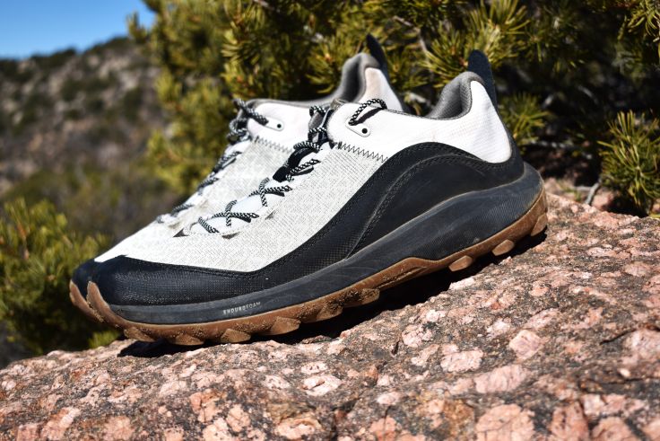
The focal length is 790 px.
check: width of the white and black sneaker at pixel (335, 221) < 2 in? No.
